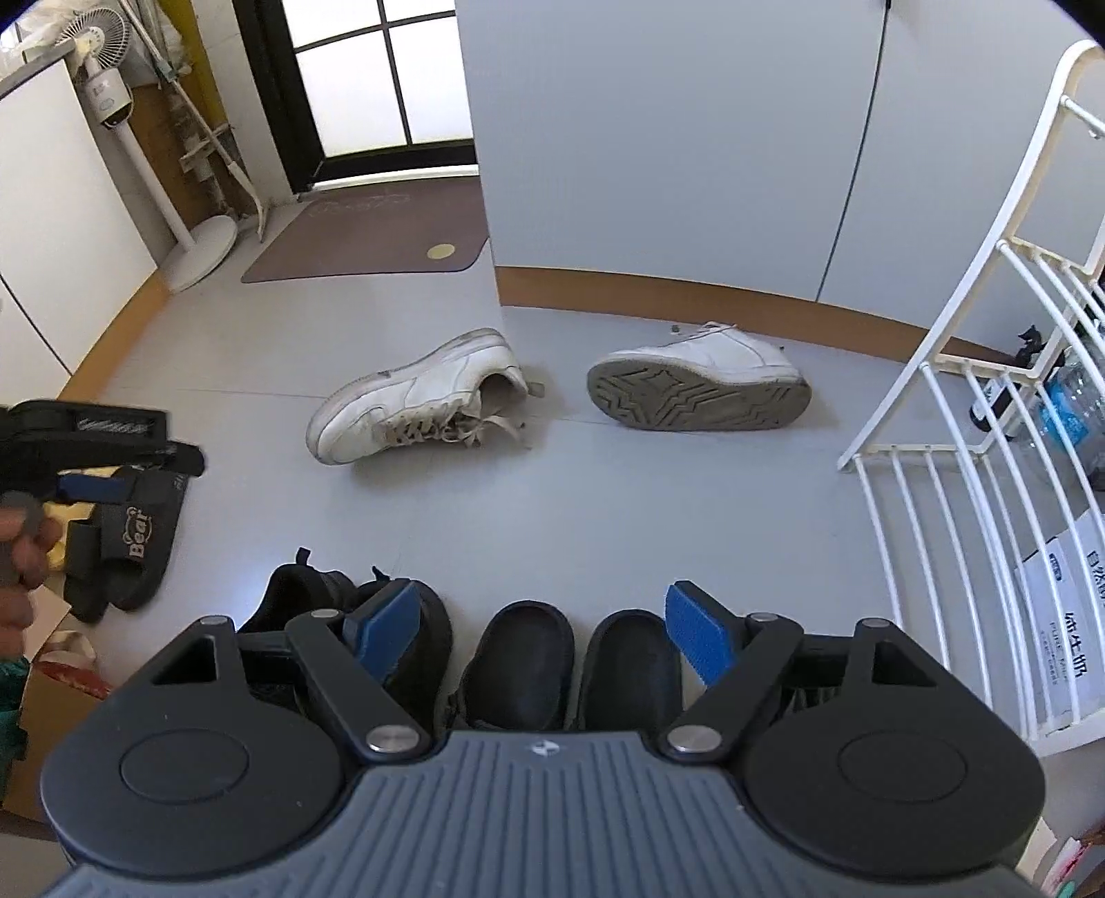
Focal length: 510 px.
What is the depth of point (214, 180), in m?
1.04
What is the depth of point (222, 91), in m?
0.87
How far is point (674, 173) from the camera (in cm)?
53.8
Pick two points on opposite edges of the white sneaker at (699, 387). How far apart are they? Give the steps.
Physical size ≈ 13.0 cm
Opposite edges: (699, 330), (699, 430)
Size in the image = 430 − 330 = 100 px
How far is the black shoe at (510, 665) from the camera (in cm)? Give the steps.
Physical size ≈ 10.1 cm
Opposite edges: (469, 662), (572, 670)
Size in the image = √((572 − 469)² + (670 − 662)²) = 103 px
Depth = focal length × physical size ÷ size in the image = 510 × 10.1 ÷ 103 = 50.0 cm
